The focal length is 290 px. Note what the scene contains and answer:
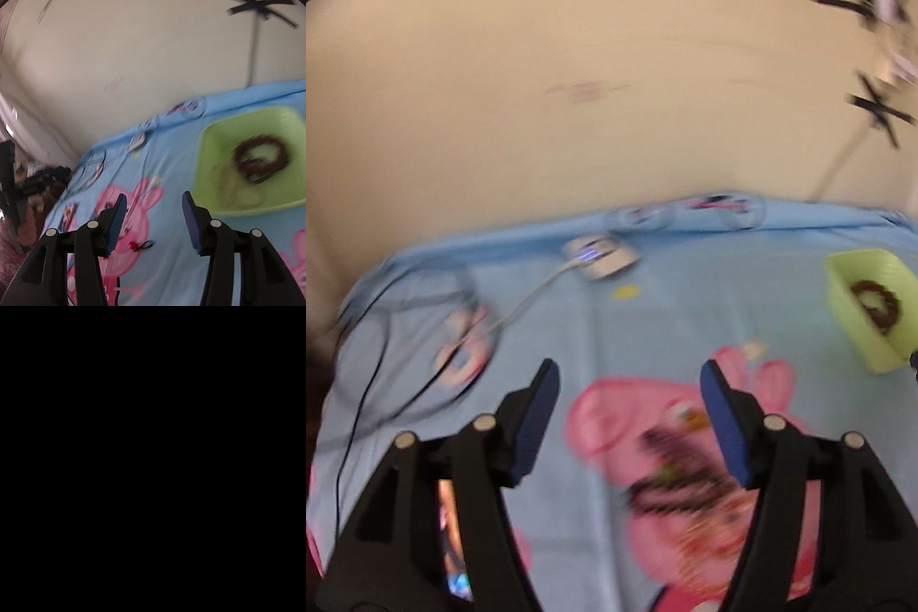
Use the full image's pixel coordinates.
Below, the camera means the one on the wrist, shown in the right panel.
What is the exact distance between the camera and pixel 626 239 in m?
0.388

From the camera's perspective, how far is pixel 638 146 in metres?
0.338

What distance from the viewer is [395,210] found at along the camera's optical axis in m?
0.344

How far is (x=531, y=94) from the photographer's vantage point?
0.888 ft

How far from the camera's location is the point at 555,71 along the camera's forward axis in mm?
252

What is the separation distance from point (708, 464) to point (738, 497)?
1.56 inches

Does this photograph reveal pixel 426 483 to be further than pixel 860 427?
No

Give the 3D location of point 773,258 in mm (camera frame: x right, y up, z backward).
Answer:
(218, 64, -347)

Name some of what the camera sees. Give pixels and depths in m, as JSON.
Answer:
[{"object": "plain cream wall", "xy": [531, 118], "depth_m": 0.294}, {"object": "blue cartoon pig sheet", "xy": [648, 306], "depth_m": 0.317}]

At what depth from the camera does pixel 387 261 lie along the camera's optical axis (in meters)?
0.395

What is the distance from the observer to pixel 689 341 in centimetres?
28.1

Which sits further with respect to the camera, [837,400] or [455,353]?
[455,353]

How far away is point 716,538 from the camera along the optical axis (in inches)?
6.17

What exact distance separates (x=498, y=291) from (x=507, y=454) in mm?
318

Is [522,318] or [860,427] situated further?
[522,318]

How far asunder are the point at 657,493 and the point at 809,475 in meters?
0.164

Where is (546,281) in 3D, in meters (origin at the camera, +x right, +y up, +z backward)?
(-0.082, 0.031, -0.361)

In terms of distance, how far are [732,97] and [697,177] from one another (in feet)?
0.430
